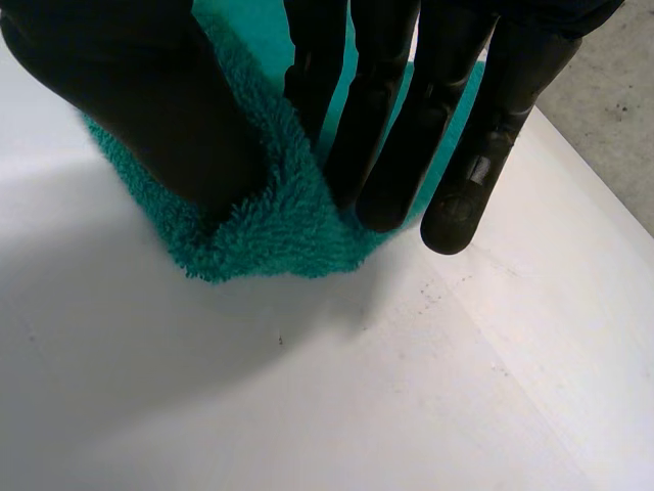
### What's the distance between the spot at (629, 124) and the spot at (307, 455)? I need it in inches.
26.1 in.

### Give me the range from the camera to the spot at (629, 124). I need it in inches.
22.0 in.

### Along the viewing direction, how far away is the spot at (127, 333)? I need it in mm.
107 mm.

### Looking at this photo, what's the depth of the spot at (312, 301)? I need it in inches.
5.6 in.

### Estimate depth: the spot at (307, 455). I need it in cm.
11.2 cm.

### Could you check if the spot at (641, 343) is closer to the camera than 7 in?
No.

